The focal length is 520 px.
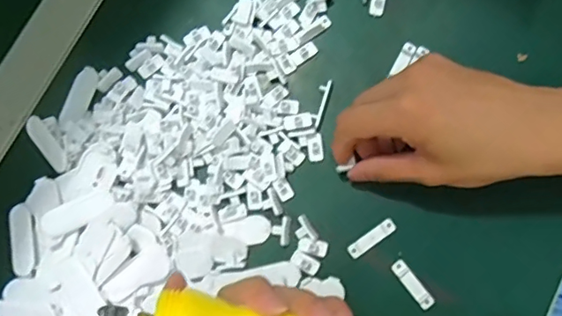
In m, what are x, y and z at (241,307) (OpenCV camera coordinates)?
(-0.019, 0.074, 0.265)

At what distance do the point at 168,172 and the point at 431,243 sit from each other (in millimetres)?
193

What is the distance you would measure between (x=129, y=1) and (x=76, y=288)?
22.7 cm

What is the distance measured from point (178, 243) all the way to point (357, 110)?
0.159 m

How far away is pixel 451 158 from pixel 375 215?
0.092 metres

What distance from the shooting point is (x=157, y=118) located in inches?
15.11

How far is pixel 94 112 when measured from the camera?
1.283 ft

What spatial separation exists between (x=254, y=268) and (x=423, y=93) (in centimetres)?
17.1

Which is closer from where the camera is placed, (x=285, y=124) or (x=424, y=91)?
(x=424, y=91)

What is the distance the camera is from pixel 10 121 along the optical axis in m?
0.403

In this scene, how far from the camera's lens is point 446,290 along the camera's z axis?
0.363 meters

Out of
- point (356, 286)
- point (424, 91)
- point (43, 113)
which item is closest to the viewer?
point (424, 91)

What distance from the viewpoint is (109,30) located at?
0.431m

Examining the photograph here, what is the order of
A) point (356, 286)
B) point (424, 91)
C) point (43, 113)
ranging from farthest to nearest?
point (43, 113)
point (356, 286)
point (424, 91)

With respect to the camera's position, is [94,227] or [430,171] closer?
[430,171]

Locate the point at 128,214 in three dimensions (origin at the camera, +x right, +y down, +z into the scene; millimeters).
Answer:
(-105, 39, 375)

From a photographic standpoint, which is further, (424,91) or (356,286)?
(356,286)

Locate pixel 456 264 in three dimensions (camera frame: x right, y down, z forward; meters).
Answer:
(0.125, 0.076, 0.366)

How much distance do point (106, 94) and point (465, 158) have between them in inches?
10.14

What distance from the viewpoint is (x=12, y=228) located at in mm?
390

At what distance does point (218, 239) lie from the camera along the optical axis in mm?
376

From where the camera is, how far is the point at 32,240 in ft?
1.259

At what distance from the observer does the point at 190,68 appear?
15.38 inches
